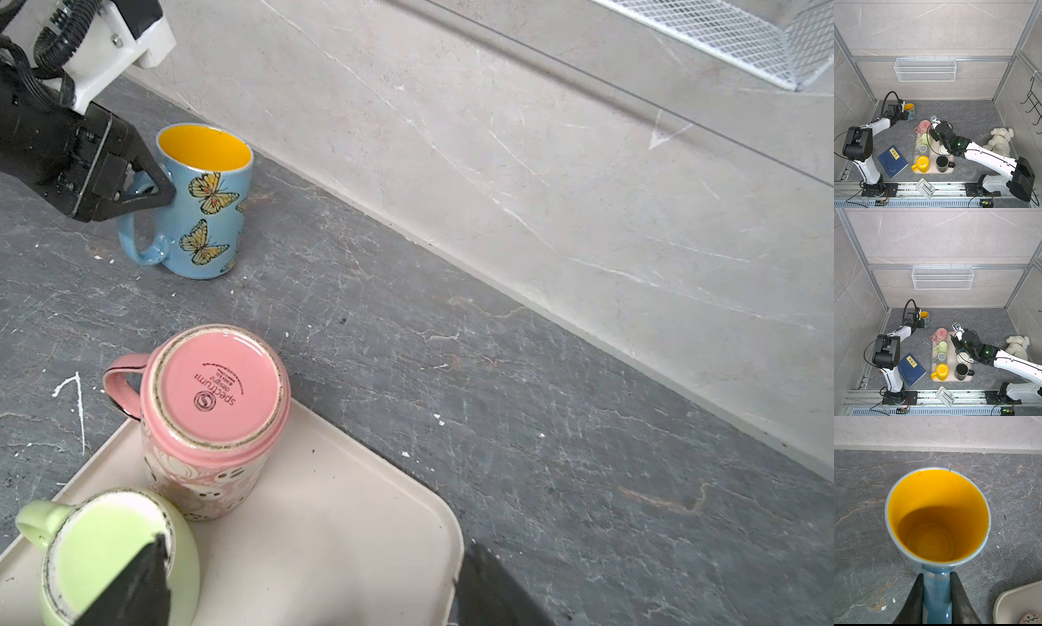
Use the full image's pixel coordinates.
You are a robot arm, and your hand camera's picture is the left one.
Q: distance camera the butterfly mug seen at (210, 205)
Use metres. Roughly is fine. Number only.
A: 0.35
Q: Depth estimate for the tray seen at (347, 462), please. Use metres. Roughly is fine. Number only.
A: 0.36
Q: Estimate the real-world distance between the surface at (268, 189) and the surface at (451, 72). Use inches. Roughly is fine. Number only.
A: 10
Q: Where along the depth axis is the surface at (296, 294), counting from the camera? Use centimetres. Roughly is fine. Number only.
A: 45
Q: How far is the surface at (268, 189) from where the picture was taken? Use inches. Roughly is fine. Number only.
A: 21
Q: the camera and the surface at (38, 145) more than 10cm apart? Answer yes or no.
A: Yes
